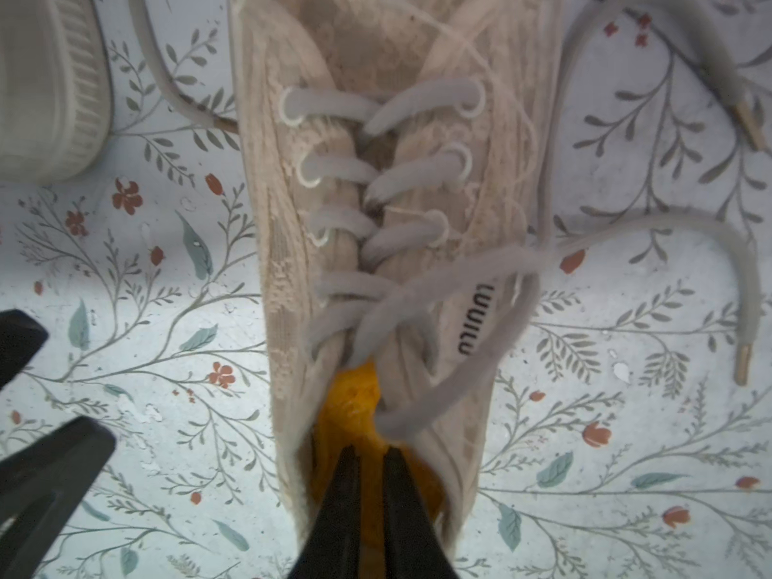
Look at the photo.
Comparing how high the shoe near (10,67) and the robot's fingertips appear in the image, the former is higher.
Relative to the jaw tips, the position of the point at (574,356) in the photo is higher.
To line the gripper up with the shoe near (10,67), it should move 13 cm left and 10 cm up.
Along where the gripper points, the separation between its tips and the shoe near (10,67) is 7 cm.
